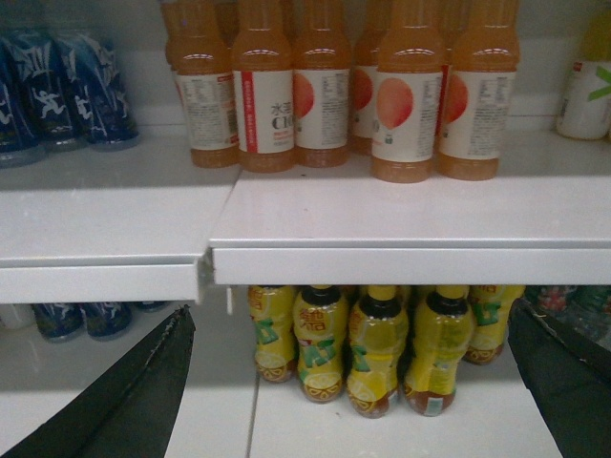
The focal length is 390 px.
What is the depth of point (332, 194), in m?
0.37
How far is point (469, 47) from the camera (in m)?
0.35
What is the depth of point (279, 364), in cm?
51.6
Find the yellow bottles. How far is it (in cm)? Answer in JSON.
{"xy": [372, 343], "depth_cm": 42.0}
